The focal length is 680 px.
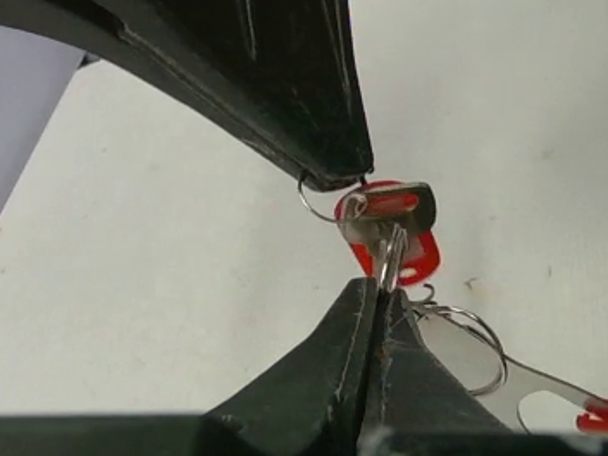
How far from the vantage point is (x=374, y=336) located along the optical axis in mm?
110

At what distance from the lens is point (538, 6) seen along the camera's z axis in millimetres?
499

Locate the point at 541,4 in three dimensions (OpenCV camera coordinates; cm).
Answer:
(18.1, -17.2, 49.7)

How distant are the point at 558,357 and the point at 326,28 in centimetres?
24.9

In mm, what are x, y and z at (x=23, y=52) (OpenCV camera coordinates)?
(-354, -224, 913)

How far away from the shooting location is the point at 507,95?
1.530 ft

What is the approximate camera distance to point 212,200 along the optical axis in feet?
1.98

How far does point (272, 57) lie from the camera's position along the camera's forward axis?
160 mm

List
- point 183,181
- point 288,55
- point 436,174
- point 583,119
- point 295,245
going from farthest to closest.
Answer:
point 183,181
point 295,245
point 436,174
point 583,119
point 288,55

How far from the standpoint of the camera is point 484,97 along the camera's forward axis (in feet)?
1.57

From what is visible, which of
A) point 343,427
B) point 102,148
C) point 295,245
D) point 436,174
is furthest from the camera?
point 102,148

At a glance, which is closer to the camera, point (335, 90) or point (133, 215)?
point (335, 90)

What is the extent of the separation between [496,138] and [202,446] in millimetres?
441

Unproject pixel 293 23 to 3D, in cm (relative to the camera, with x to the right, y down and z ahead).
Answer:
(-0.2, -4.8, 16.1)

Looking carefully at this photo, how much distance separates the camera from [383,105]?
0.54 m

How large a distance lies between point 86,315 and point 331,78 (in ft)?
1.65

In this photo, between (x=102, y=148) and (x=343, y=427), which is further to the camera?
(x=102, y=148)

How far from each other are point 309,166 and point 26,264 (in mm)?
628

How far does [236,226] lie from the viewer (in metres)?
0.56

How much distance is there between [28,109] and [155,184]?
33.0 cm

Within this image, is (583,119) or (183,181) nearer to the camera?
(583,119)

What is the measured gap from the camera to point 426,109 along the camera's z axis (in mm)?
507

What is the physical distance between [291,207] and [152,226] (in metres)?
0.16
